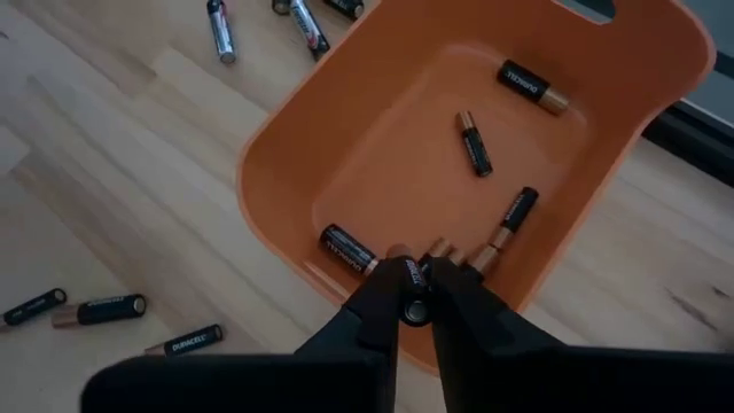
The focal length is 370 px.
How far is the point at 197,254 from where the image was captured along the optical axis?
23.3 cm

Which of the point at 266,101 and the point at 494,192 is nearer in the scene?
the point at 494,192

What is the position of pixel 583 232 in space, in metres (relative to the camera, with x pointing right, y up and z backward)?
(0.129, -0.015, -0.225)

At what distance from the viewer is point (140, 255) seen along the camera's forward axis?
0.770 feet

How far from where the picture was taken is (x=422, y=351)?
5.66 inches

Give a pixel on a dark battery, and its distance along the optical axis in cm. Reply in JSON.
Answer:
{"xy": [413, 306], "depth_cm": 9.4}

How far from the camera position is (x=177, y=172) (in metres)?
0.25

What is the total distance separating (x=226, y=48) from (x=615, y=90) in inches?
9.85

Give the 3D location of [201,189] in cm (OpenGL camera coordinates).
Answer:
(-11.0, 1.2, -24.5)

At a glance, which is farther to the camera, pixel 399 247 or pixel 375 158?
pixel 375 158

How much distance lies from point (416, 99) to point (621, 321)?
0.18m

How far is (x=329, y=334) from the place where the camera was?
0.209 ft

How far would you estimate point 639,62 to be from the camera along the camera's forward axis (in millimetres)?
195

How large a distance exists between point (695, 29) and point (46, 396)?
0.39 meters

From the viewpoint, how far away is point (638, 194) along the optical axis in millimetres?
229

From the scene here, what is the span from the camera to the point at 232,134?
10.03 inches

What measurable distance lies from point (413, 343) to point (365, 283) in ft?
0.24

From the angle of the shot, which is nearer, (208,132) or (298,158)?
(298,158)
